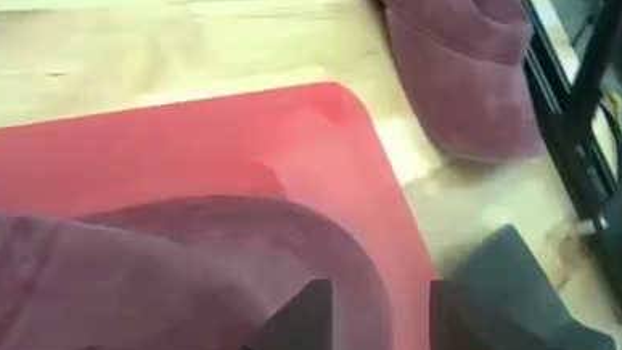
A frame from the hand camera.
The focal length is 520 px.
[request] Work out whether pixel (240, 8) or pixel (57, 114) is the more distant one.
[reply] Pixel (240, 8).
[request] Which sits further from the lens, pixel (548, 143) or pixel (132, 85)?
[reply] Pixel (548, 143).
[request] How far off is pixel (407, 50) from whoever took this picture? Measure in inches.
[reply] 15.3 inches.
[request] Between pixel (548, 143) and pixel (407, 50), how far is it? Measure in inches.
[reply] 8.2 inches.
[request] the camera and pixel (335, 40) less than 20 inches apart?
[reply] Yes.
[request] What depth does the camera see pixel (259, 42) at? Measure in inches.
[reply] 12.4 inches.
